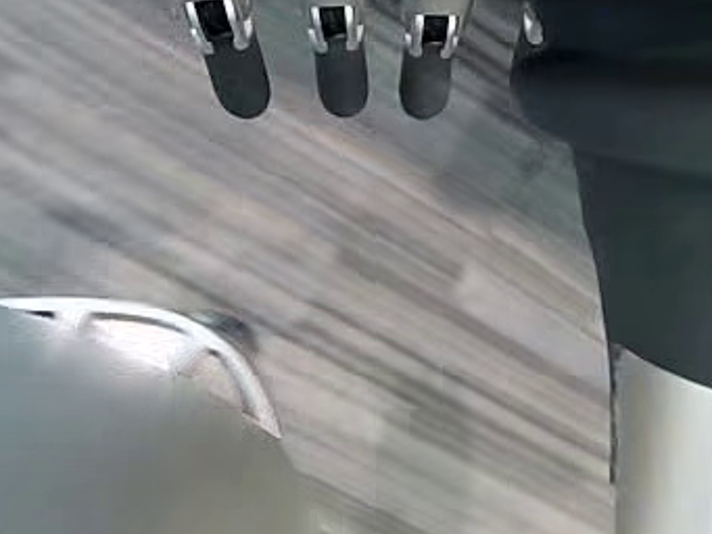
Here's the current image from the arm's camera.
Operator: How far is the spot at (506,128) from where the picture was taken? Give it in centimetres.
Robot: 64.6 centimetres
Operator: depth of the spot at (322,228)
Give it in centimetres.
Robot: 62.6 centimetres
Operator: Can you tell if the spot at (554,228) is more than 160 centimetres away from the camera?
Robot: no
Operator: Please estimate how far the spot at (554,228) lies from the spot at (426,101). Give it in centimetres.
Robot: 49.6 centimetres
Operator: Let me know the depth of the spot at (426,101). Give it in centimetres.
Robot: 19.7 centimetres
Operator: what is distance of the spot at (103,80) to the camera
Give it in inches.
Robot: 23.4 inches
